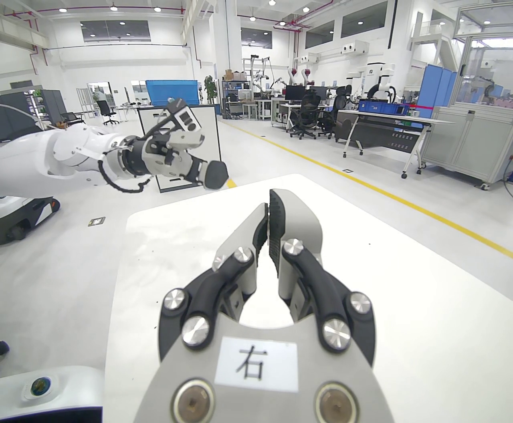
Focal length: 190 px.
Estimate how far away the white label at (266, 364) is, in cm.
5.1
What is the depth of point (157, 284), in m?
0.35
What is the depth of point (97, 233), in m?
1.58
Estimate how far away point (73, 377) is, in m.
0.22
